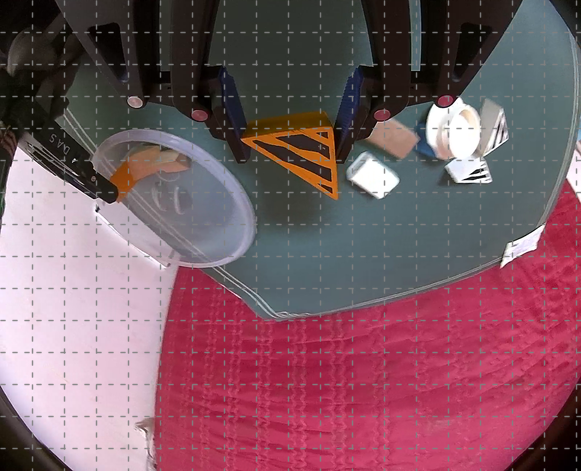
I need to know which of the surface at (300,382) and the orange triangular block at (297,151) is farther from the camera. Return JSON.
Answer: {"estimate": "surface at (300,382)"}
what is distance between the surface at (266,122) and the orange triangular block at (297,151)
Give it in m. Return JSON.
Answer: {"estimate_m": 0.022}
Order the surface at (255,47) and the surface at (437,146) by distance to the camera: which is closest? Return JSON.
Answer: {"estimate": "surface at (255,47)"}
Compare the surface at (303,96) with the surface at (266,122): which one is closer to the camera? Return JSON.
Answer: {"estimate": "surface at (266,122)"}
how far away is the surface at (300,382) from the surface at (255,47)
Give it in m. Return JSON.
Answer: {"estimate_m": 0.629}
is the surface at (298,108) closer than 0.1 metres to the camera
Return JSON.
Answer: {"estimate": false}
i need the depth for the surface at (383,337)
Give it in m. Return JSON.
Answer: {"estimate_m": 0.443}
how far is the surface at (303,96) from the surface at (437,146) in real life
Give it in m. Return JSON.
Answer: {"estimate_m": 0.129}
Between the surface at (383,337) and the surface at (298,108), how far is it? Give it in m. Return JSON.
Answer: {"estimate_m": 0.514}
